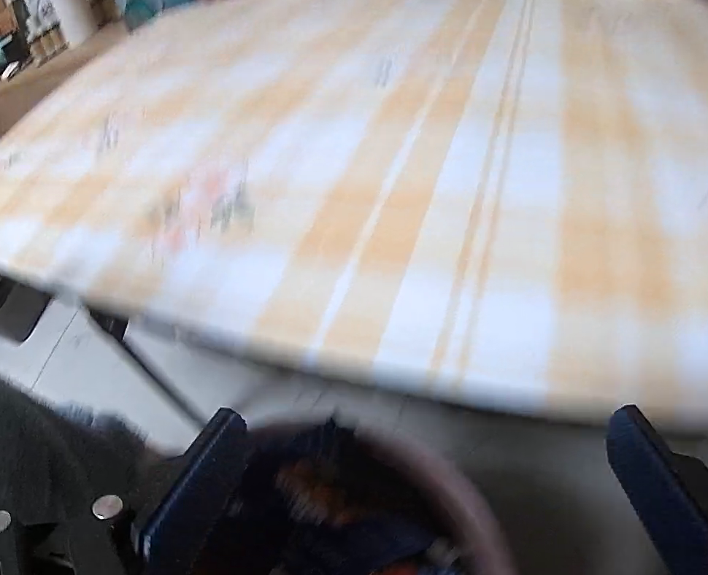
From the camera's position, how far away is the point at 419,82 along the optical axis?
0.894ft

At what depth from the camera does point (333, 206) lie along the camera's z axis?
205 millimetres

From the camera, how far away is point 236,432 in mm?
107

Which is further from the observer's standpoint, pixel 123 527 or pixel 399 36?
pixel 399 36

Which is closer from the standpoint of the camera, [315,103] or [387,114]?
[387,114]

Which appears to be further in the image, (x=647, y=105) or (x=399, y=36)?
(x=399, y=36)

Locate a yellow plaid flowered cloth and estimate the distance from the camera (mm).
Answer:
(539, 171), 196 mm

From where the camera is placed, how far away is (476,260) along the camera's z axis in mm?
169

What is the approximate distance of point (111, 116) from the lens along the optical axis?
35.1cm

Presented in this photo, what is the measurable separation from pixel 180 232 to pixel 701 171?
0.900 ft

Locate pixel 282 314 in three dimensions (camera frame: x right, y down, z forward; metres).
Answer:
(-0.027, 0.010, 0.171)

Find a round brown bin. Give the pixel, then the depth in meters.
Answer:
(506, 558), 0.222 meters

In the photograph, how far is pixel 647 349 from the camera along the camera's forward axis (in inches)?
5.14

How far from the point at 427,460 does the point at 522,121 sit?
0.216 metres

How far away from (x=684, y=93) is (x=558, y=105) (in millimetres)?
111

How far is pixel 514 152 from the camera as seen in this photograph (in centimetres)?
20.9

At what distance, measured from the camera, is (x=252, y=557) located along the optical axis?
0.973ft

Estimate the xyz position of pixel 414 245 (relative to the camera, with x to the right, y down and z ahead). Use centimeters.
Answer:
(2.4, -1.7, 18.0)

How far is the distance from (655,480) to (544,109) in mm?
222
